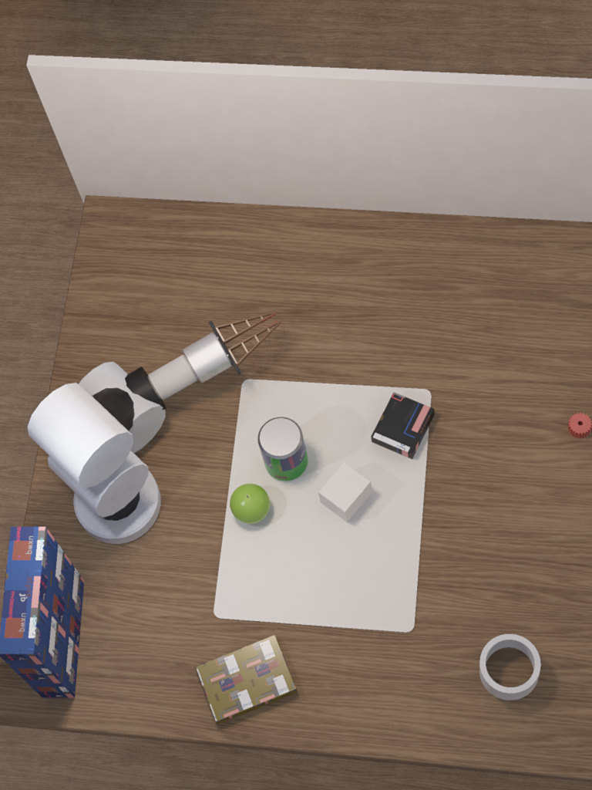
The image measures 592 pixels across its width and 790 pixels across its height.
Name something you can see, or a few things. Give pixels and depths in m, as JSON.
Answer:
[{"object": "box", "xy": [246, 680], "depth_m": 2.548}]

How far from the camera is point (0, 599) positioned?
363.5cm

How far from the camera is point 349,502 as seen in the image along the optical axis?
8.588 feet

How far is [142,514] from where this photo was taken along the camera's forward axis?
266.2 cm

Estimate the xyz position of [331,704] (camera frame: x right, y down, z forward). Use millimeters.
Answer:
(56, 490, 2542)

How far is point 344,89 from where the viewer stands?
255.4 cm

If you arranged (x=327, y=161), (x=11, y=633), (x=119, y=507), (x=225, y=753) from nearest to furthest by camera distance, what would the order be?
(x=11, y=633)
(x=119, y=507)
(x=327, y=161)
(x=225, y=753)

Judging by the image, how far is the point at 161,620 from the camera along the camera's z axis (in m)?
2.622

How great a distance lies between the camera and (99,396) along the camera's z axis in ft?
8.329

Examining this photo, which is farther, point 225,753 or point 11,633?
point 225,753

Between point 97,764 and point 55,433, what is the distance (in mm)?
1309

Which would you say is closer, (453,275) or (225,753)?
(453,275)

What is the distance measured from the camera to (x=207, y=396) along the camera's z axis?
2.776 meters

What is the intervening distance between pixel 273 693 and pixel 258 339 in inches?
24.89

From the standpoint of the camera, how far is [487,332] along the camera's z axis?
2.777m

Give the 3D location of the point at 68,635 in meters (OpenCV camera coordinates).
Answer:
(-0.360, 0.381, 2.548)

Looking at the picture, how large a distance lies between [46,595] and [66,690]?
8.17 inches

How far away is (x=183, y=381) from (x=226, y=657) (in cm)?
45.8
